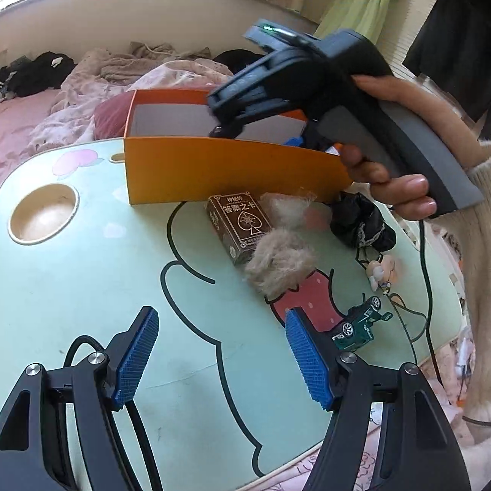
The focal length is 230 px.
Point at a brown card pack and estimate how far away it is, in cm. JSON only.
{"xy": [239, 221], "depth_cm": 17.9}
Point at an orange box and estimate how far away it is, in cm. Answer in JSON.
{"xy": [221, 172], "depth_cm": 18.8}
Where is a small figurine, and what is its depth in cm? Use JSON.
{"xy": [383, 269], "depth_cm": 17.9}
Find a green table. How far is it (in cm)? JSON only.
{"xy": [69, 282], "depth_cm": 14.2}
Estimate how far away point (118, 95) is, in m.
0.340
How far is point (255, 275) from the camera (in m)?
0.157
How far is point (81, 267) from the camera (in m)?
0.151
